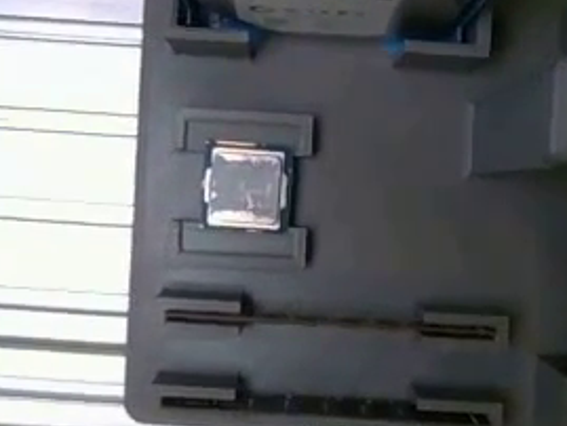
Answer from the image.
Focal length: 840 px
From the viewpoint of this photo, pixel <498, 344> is 34.0 cm away.
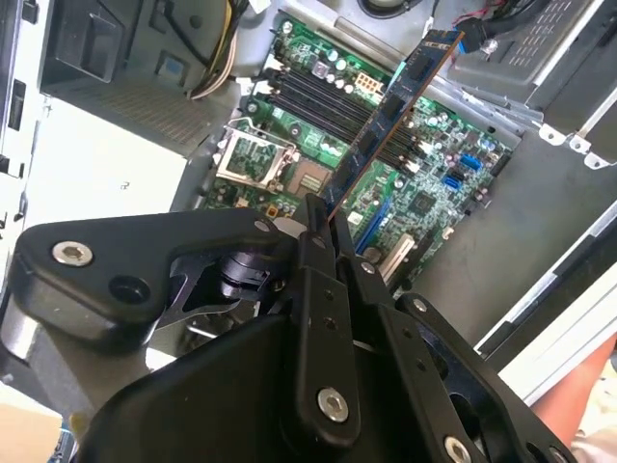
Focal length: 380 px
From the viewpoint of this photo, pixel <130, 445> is 5.0 cm away.
